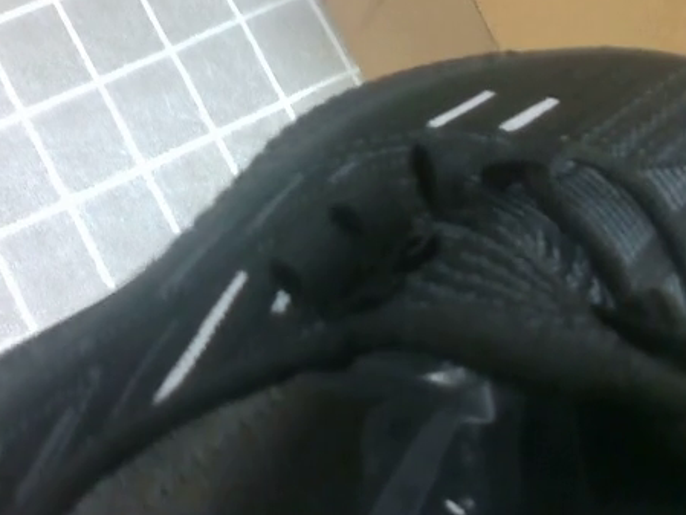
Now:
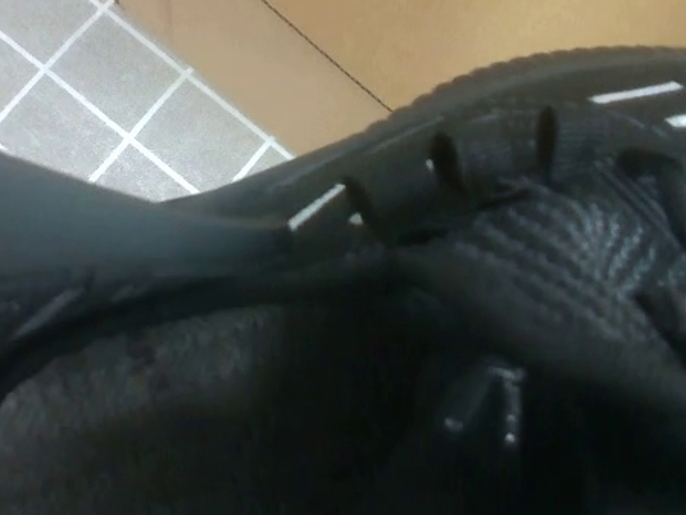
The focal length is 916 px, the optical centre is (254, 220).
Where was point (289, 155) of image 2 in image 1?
hidden
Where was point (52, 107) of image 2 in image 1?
[234, 52]
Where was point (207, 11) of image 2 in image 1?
[415, 19]
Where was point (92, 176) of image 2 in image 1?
[242, 119]
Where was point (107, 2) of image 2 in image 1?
out of view
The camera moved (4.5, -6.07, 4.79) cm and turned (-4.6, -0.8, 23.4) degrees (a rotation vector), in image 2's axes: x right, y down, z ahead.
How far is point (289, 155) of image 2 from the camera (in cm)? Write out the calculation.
Match in image 1: hidden, so can't triangulate
Depth ≈ 40.8 cm
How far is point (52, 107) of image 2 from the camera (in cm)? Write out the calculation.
Match in image 1: (234, 52)
Lens distortion: small
Corrected for the turn = (234, 52) rotated by (4.6, 0.8, -23.4) degrees = (165, -3)
Parallax in x = 165 − 52 = 113 px
Pixels from centre = 165 − 254 = -89 px
Depth = (focal length × move right − pixels from centre × move ahead) / parallax = (916 × 4.5 − (-89) × 4.79) / 113 = (4122 − (-426.31)) / 113 = 4548.31 / 113 = 40.3 cm
